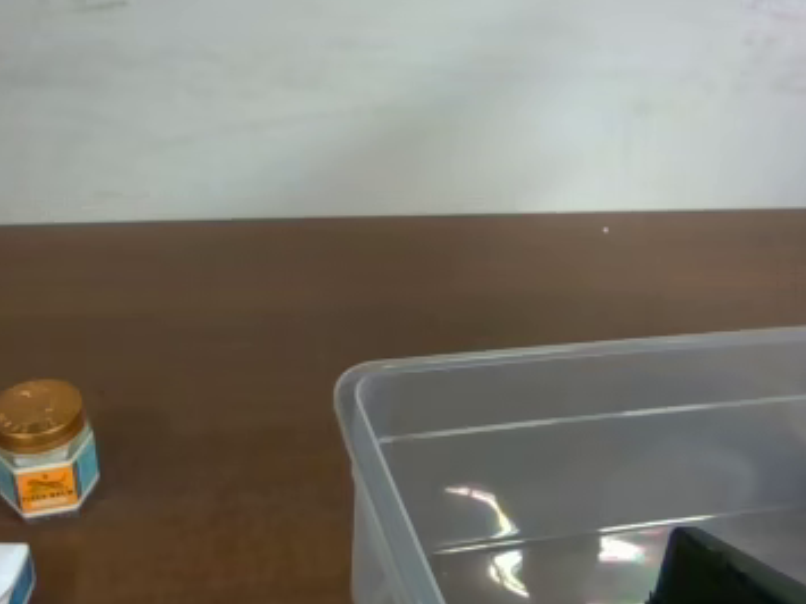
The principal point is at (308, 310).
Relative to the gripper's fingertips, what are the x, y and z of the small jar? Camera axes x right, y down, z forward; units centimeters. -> (-10.8, 2.1, 20.9)
